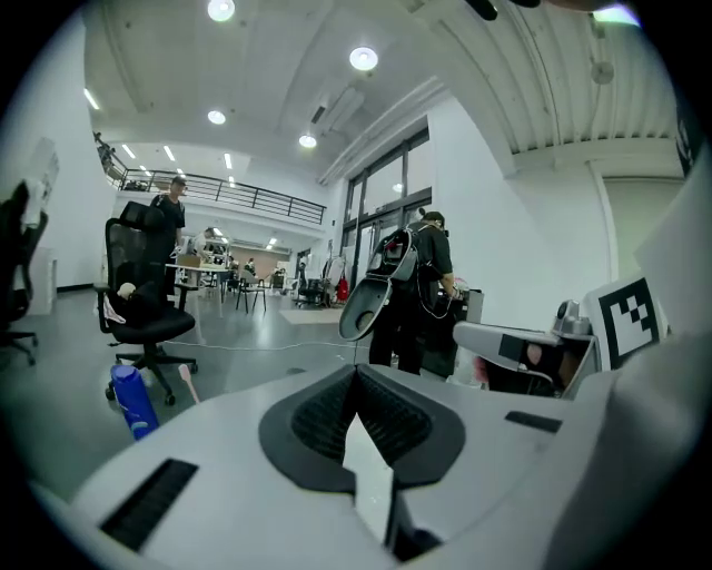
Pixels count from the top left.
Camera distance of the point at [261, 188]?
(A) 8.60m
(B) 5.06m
B
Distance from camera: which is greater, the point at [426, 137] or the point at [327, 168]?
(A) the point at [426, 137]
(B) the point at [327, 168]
B
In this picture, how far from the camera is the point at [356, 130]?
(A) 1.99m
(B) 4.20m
B
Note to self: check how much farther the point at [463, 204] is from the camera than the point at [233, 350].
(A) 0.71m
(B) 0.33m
A
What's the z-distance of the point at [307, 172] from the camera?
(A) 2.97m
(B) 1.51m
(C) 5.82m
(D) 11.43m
C
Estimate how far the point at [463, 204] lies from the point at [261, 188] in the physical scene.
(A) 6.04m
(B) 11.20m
A
